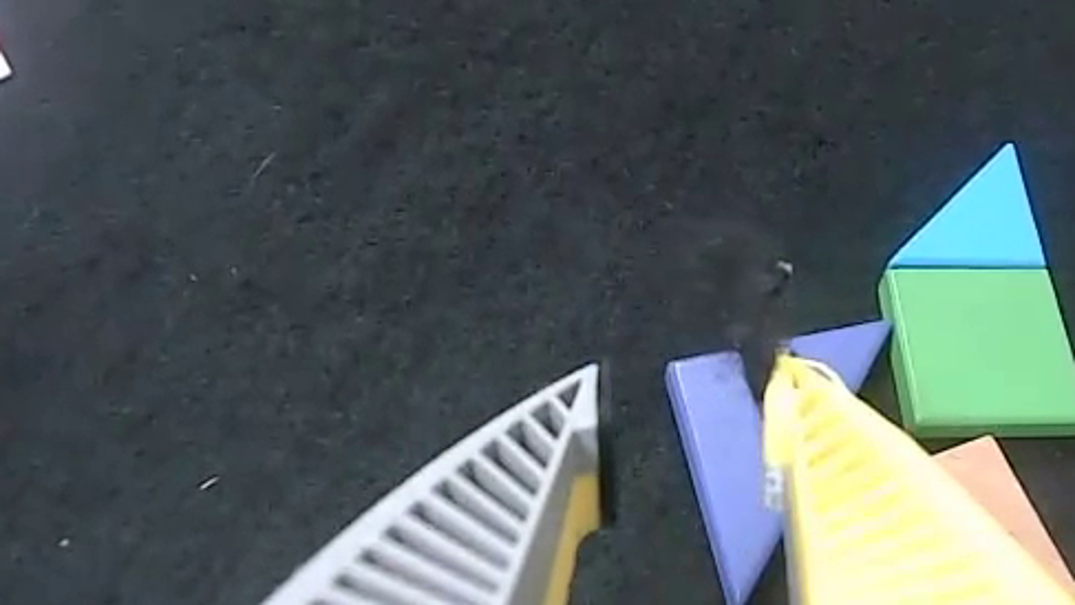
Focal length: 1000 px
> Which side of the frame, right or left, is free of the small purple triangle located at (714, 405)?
left
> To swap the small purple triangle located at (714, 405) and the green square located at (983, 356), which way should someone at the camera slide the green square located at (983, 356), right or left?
left
